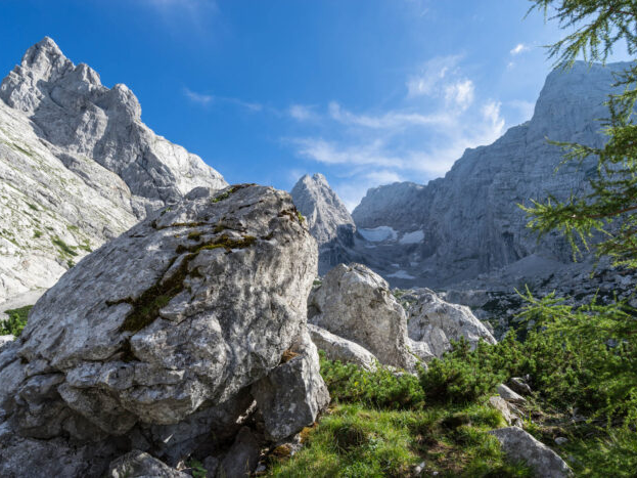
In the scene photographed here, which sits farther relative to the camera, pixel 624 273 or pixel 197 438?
pixel 624 273

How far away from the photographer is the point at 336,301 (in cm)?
1575

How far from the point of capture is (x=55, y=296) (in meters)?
6.80

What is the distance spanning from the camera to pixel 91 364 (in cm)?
506

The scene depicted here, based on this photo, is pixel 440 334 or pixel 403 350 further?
pixel 440 334

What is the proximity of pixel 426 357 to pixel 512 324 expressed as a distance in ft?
219

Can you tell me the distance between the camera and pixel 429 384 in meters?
8.74

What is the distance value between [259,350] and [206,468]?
7.51 ft

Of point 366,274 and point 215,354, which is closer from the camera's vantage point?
point 215,354

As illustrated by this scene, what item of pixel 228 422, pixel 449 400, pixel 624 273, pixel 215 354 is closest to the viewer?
pixel 215 354

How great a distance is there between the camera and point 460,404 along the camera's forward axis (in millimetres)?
8089

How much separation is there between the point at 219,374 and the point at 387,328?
1103 cm

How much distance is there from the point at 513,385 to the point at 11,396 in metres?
13.4

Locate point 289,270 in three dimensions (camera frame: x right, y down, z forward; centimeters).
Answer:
(-75, 81, 782)

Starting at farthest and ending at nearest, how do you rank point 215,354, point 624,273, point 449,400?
point 624,273, point 449,400, point 215,354

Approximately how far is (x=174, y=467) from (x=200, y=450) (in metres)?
0.58

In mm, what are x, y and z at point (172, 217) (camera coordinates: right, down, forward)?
(-3858, -566, 7951)

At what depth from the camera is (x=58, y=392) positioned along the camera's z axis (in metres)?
5.12

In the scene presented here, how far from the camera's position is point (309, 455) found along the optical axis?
5.86 m

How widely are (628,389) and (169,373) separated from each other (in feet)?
22.7

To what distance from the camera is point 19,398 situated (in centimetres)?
512

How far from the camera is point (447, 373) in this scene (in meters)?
8.59

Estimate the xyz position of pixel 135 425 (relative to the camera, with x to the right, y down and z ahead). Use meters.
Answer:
(-3.43, 3.48, 5.64)
